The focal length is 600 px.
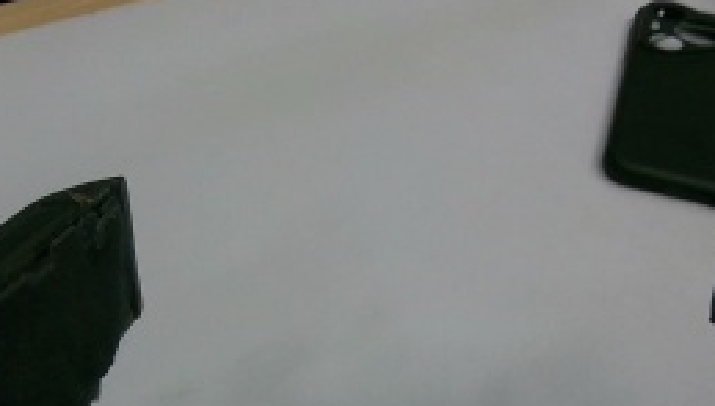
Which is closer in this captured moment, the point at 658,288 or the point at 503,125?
the point at 658,288

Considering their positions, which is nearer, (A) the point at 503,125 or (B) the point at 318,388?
(B) the point at 318,388

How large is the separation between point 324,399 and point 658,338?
0.117 metres

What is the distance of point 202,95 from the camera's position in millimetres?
320

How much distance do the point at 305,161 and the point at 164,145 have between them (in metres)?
0.071

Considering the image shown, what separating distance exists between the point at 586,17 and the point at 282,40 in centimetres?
18.8

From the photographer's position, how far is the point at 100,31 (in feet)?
1.226

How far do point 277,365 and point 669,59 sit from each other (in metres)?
0.255

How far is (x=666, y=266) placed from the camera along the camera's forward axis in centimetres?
22.9

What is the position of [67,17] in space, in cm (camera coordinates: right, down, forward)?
(-20.4, -13.1, 42.1)

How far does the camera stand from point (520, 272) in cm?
22.9

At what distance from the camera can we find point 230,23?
376mm

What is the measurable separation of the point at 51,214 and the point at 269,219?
0.177 metres

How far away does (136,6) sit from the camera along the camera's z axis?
396mm

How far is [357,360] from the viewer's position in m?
0.206

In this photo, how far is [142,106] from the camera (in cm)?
31.5

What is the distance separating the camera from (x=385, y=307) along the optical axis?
0.220 metres

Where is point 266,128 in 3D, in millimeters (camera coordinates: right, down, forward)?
(-45, -37, 299)

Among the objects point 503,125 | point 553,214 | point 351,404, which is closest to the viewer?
point 351,404

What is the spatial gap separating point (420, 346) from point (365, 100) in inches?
5.78

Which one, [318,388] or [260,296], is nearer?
[318,388]

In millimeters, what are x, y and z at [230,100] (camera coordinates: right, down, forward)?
(-67, -54, 316)

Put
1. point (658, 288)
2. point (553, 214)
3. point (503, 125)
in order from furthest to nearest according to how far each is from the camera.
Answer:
point (503, 125)
point (553, 214)
point (658, 288)
